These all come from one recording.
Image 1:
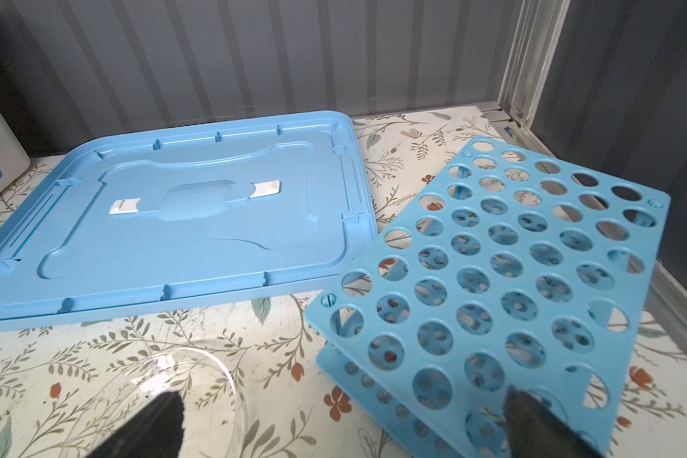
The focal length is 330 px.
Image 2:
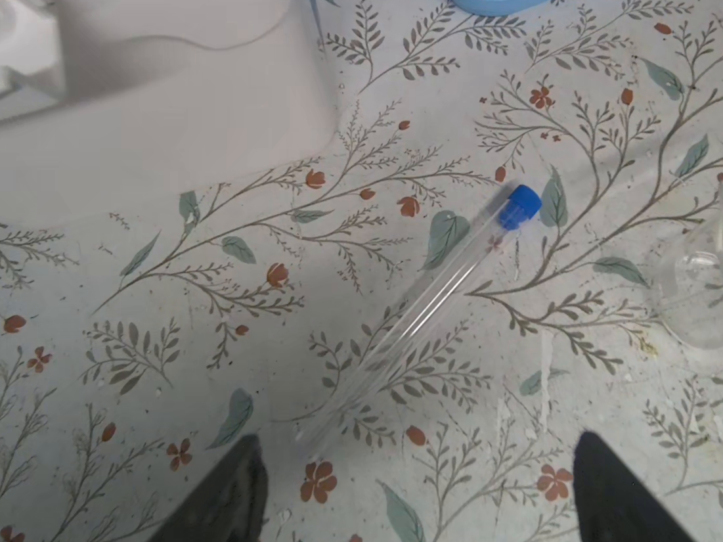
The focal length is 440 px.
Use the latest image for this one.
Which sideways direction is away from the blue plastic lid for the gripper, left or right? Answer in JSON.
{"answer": "left"}
